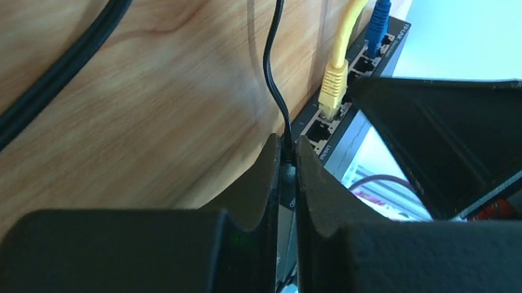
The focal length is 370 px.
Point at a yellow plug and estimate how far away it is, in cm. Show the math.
Pixel: (333, 89)
Endpoints: (322, 86), (345, 92)
Apparent span = √((345 − 322)² + (92 − 86)²) = 24 px
Real span ≈ 1.1 cm
Depth = focal length × real span ÷ apparent span = 370 × 1.1 ÷ 24 = 17.0 cm
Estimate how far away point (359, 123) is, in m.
0.218
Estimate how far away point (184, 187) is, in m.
0.108
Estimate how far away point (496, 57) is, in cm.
46.9
